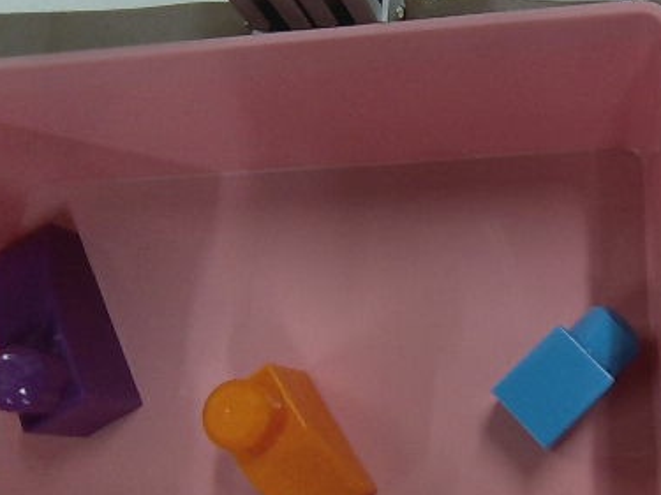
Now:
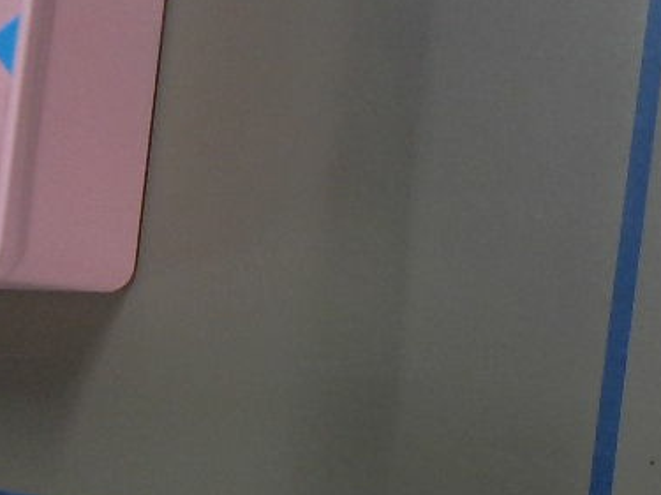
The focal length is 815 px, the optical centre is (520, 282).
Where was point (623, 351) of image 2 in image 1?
out of view
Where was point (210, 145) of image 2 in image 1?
out of view
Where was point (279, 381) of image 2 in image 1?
out of view
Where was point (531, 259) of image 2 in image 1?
out of view
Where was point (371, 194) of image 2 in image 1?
out of view
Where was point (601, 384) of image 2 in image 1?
out of view
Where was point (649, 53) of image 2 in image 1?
out of view
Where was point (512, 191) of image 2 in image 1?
out of view
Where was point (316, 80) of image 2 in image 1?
out of view
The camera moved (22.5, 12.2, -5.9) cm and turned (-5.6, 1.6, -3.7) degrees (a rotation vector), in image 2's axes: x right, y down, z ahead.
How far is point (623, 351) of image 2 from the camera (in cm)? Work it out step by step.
Match in image 1: out of view, so can't triangulate
Depth ≈ 36.4 cm
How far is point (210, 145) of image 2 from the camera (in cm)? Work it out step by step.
Match in image 1: out of view, so can't triangulate
Depth ≈ 39.6 cm
